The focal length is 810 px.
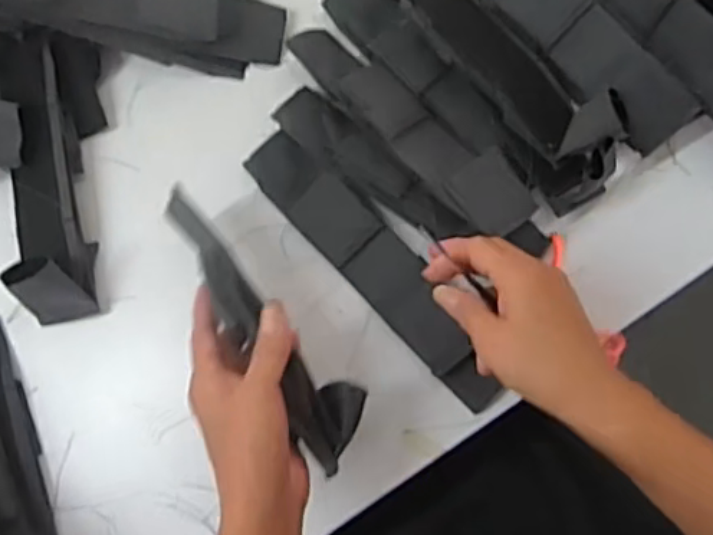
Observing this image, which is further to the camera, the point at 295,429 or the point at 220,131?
the point at 220,131

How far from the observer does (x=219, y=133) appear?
0.571m

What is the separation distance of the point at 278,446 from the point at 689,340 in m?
0.972

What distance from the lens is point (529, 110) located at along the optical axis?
522 mm

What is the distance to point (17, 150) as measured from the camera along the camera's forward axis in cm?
55.2

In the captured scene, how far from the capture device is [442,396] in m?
0.519

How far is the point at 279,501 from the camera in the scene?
42.5cm

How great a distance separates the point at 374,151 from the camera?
529 millimetres

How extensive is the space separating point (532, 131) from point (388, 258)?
0.124 meters

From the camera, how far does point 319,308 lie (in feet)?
1.764

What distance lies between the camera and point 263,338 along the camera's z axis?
1.484ft

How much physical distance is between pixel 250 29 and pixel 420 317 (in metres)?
0.242

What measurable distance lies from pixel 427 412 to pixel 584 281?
0.437ft

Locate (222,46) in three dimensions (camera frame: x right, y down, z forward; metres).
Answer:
(-0.096, -0.158, 0.580)

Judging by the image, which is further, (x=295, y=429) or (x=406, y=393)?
(x=406, y=393)

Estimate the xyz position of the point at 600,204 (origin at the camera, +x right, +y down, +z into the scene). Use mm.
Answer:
(162, -42, 532)

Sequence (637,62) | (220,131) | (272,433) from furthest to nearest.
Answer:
(220,131)
(637,62)
(272,433)

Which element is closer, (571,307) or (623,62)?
(571,307)

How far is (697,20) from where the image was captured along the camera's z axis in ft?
1.637

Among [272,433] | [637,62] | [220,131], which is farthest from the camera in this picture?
[220,131]

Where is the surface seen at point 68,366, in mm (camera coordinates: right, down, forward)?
(-197, 68, 557)

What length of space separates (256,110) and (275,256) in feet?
0.352

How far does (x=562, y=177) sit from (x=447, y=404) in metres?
0.164
